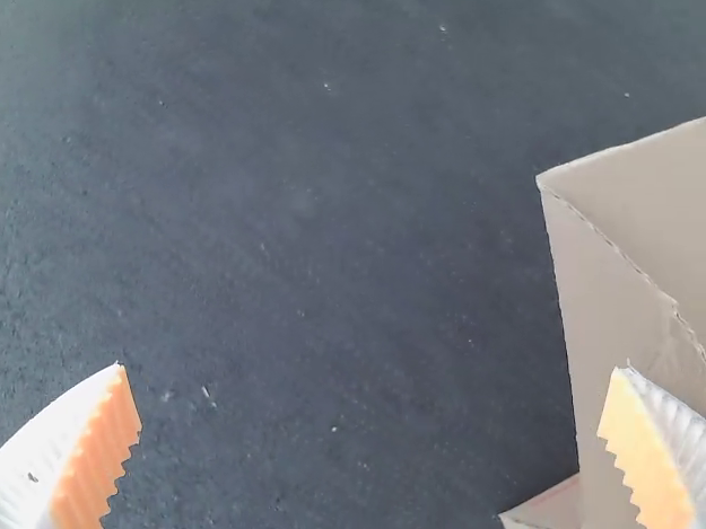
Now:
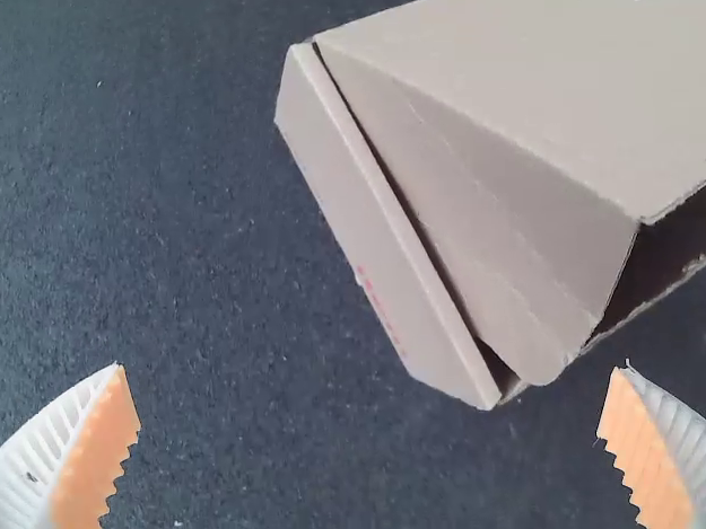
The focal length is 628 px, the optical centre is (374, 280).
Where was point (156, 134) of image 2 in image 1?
[392, 495]
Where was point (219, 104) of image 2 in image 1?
[453, 473]
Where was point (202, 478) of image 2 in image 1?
out of view
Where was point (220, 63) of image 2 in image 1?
[457, 432]
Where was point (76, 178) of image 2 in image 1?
[308, 522]
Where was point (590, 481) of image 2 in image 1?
out of view
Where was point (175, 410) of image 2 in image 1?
out of view
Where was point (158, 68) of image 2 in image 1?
[396, 428]
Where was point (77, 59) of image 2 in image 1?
[309, 399]
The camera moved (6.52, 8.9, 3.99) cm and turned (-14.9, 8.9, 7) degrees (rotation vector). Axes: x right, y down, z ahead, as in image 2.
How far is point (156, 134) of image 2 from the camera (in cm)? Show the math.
In image 1: (392, 495)
Lens distortion: too large to triangulate
Estimated depth ≈ 24.6 cm
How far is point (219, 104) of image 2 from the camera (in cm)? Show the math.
In image 1: (453, 473)
Lens distortion: too large to triangulate
Estimated depth ≈ 25.2 cm
